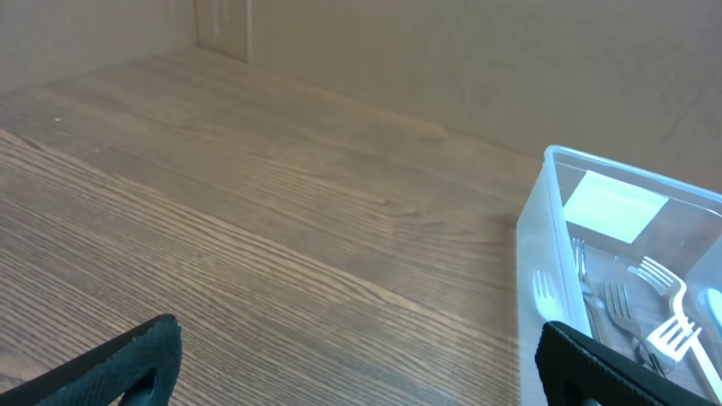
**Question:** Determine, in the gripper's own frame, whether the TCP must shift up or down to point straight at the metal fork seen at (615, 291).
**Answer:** down

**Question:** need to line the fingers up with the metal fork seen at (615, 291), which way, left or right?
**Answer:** right

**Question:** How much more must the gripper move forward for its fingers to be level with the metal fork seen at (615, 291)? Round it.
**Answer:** 0.22 meters

